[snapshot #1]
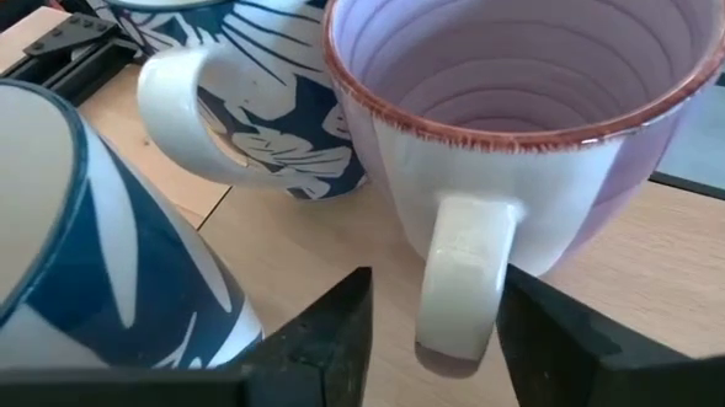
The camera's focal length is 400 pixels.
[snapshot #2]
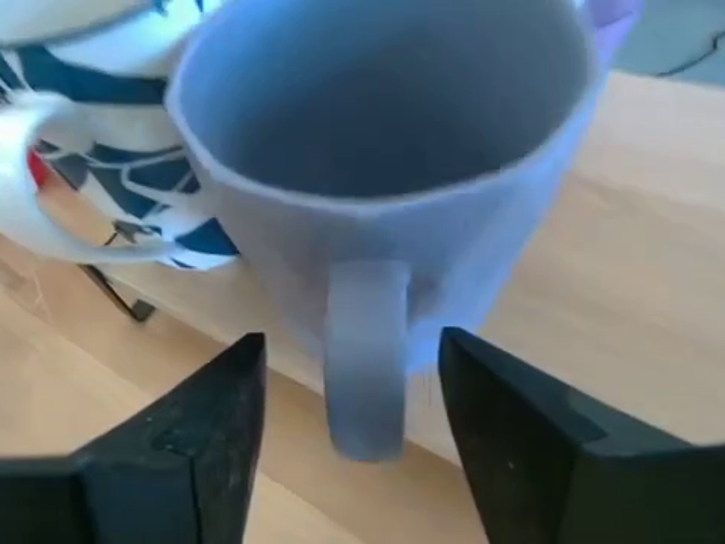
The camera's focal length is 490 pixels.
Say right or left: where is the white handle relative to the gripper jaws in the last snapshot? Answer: left
